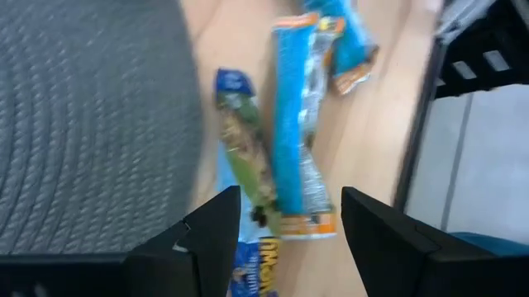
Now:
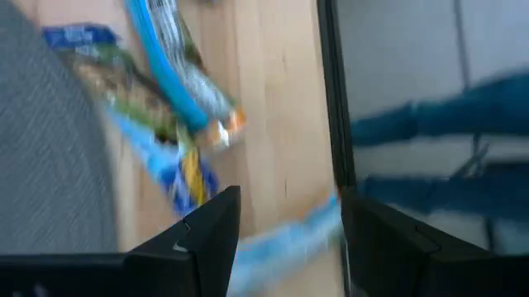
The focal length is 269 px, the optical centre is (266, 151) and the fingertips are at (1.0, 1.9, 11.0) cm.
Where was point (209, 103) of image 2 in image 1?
[311, 200]
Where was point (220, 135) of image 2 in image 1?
[305, 231]
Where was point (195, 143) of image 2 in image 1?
[280, 230]
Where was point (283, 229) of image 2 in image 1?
out of view
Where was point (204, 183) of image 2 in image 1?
[274, 281]
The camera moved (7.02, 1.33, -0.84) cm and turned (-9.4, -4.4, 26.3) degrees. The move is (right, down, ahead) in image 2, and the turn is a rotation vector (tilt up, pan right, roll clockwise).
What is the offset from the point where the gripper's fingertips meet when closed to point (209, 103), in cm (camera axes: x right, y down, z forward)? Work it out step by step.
Same point in image 1: (311, 200)
Lens distortion: small
With the camera's turn undone = (311, 200) rotated by (9.4, 4.4, -26.3) degrees = (339, 128)
Shift in x = 339 - 209 = 130 px
Pixels from centre = 339 - 266 = 73 px
Depth = (focal length · move right - pixels from centre · move ahead) / shift = (269 · 7.02 - 73 · (-0.84)) / 130 = (1888.38 - (-61.32)) / 130 = 1949.7 / 130 = 15.0 cm
Right of the camera = (x - centre x) · depth / focal length = (209 - 266) · 15.0 / 269 = -3.2 cm
Down from the camera = (y - centre y) · depth / focal length = (103 - 151) · 15.0 / 269 = -2.7 cm
From the fingertips = (right, down, depth) - fingertips = (-3.2, -2.7, 15.0) - (1.0, 1.9, 11.0) = (-4.2, -4.6, 4.0) cm
Between the fingers? no
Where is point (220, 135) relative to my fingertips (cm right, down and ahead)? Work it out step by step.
Same point in image 1: (305, 231)
Lens distortion: small
With the camera's turn undone = (305, 231) rotated by (9.4, 4.4, -26.3) degrees = (346, 158)
Shift in x = 346 - 220 = 126 px
Pixels from centre = 346 - 266 = 80 px
Depth = (focal length · move right - pixels from centre · move ahead) / shift = (269 · 7.02 - 80 · (-0.84)) / 126 = (1888.38 - (-67.2)) / 126 = 1955.58 / 126 = 15.5 cm
Right of the camera = (x - centre x) · depth / focal length = (220 - 266) · 15.5 / 269 = -2.7 cm
Down from the camera = (y - centre y) · depth / focal length = (135 - 151) · 15.5 / 269 = -0.9 cm
From the fingertips = (right, down, depth) - fingertips = (-2.7, -0.9, 15.5) - (1.0, 1.9, 11.0) = (-3.7, -2.8, 4.5) cm
Between the fingers? no
